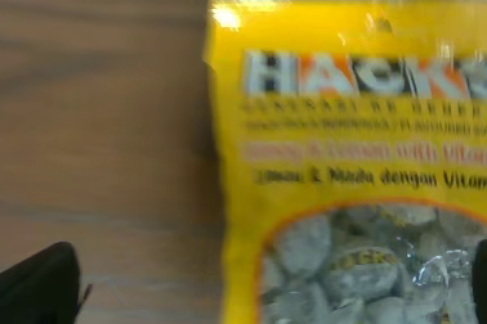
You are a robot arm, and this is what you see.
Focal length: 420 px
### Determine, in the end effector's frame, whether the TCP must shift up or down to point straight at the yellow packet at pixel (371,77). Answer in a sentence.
For pointing at the yellow packet at pixel (371,77), the required vertical shift in the gripper's frame is up.

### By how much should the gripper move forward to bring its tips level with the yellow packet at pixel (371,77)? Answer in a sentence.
The axial distance from the jaws to the yellow packet at pixel (371,77) is 58mm.

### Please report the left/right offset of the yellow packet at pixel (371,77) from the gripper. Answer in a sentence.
For the fingers to line up with the yellow packet at pixel (371,77), the hand should shift 33mm right.

